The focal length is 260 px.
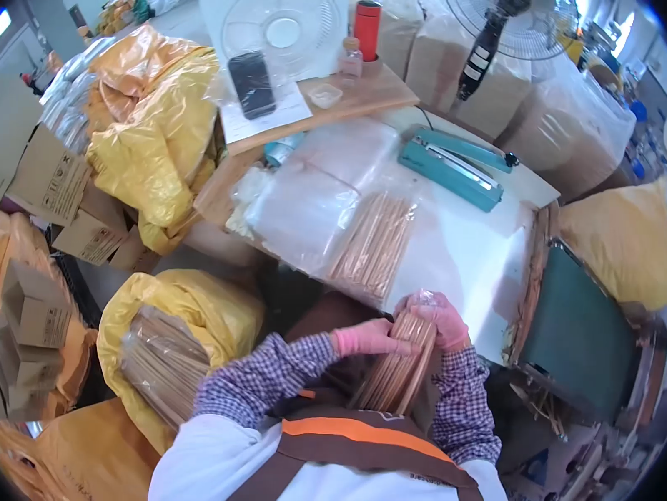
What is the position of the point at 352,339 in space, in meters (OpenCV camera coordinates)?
(0.031, 0.140, 0.391)

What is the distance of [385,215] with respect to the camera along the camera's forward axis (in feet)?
1.938

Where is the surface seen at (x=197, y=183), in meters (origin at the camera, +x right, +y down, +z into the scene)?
(-0.401, -0.198, 0.669)

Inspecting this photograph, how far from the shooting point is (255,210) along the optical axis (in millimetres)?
608

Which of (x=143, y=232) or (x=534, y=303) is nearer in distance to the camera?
(x=534, y=303)

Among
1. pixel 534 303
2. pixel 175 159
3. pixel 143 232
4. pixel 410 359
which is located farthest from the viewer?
pixel 143 232

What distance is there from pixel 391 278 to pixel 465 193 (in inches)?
13.12

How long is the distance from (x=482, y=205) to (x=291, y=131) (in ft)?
1.804

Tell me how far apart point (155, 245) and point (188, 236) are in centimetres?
12.8

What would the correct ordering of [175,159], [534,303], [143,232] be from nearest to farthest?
[534,303] → [175,159] → [143,232]

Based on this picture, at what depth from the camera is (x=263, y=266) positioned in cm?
97.8

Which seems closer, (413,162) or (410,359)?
(410,359)

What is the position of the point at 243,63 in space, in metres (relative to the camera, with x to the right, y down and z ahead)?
(-0.187, -0.391, 0.412)

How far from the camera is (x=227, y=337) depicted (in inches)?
17.56

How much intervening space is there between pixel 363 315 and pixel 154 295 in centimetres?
47.0

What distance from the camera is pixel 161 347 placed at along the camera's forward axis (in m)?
0.463

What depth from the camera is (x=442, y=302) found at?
15.56 inches

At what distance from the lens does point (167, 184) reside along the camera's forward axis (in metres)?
0.564

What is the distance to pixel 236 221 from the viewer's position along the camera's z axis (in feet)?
2.043

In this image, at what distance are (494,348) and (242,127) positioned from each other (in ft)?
2.765

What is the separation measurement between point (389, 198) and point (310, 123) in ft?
0.871

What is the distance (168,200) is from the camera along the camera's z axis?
1.913ft

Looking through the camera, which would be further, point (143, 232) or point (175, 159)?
point (143, 232)
